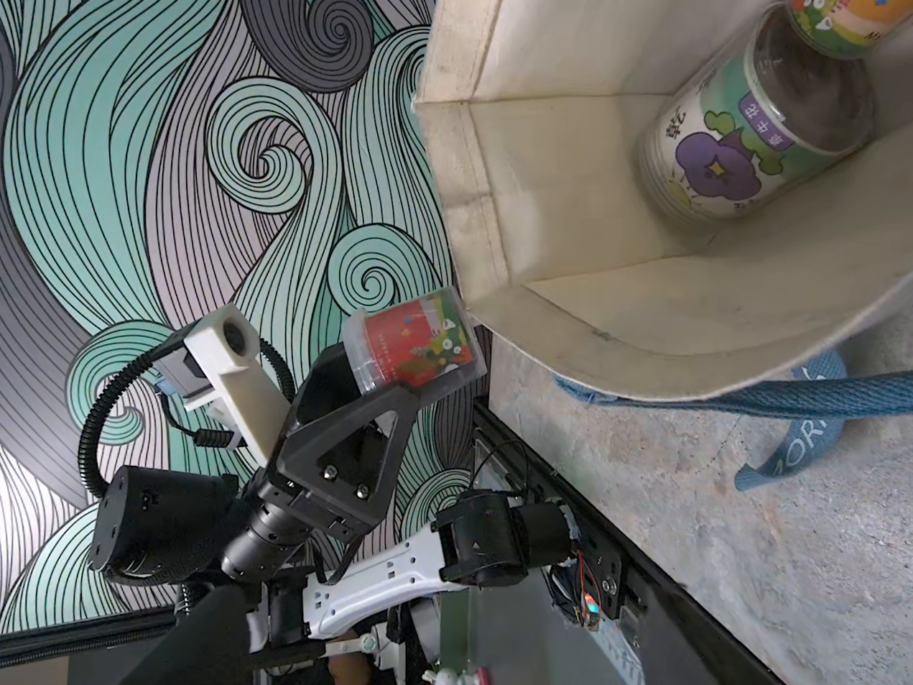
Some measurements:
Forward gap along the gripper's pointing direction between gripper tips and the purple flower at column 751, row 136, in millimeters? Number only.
211

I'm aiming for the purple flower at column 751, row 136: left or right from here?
right

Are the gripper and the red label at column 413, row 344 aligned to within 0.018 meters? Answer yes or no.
No.

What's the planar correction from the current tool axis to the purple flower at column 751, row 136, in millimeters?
164 to the right, then 66 up

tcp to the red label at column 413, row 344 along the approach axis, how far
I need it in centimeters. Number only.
18.3

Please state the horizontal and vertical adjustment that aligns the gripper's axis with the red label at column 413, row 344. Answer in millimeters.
12 to the left, then 34 down

